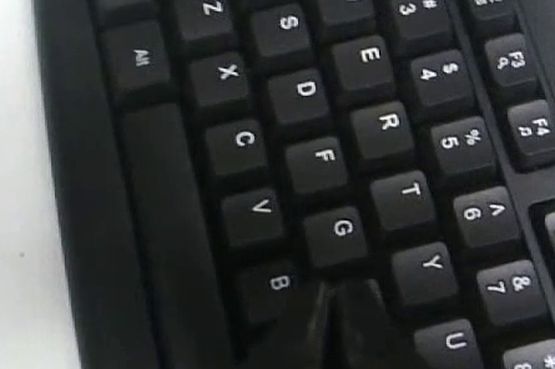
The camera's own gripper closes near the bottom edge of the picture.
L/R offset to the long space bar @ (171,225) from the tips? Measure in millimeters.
For the long space bar @ (171,225): 40 mm to the left.
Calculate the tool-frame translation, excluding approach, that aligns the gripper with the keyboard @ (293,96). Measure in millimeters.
To center the keyboard @ (293,96) on the tool axis, the gripper moves 9 mm to the left and 39 mm up.
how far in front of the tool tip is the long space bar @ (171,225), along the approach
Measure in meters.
0.042 m in the pointing direction.
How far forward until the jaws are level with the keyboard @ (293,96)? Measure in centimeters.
The keyboard @ (293,96) is 5.9 cm ahead.
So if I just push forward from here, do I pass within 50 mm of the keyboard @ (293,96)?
Yes.
